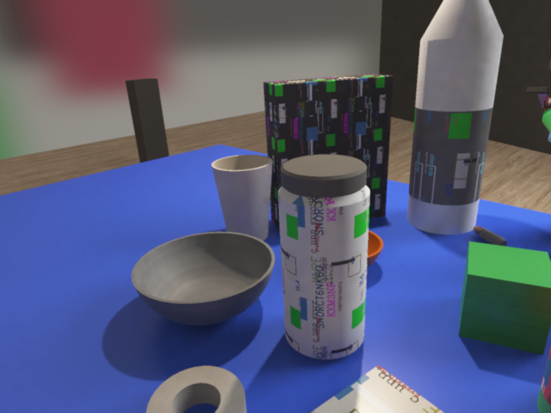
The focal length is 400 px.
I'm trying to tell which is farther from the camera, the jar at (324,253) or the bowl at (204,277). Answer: bowl
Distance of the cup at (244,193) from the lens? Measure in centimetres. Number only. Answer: 47.5
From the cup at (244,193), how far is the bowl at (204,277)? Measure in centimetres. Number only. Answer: 11.2
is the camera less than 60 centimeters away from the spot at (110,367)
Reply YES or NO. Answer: YES.
